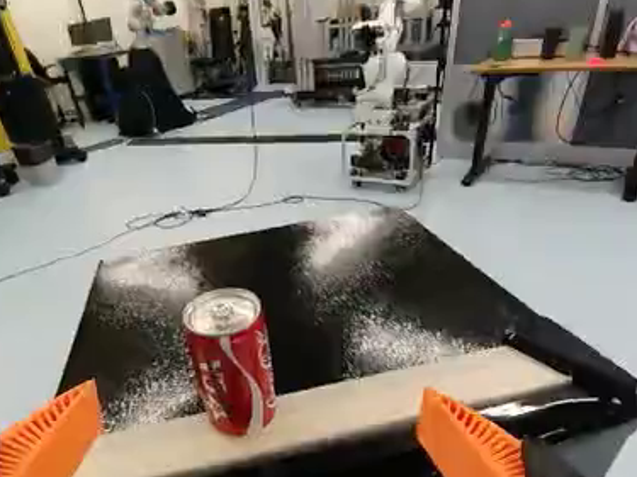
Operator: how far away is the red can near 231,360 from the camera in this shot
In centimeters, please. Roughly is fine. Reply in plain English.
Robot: Looking through the camera, the red can near 231,360 is about 26 centimeters away.
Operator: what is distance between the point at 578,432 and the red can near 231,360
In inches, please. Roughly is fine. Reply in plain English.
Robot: From the point at 578,432 to the red can near 231,360 it is 11 inches.
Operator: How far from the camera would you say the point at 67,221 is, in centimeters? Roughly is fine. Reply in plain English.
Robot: The point at 67,221 has a depth from the camera of 290 centimeters.
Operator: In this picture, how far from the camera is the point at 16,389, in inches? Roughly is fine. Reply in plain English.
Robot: From where the picture was taken, the point at 16,389 is about 53 inches away.
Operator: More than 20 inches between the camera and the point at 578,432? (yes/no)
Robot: no
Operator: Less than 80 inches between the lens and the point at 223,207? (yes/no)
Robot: no
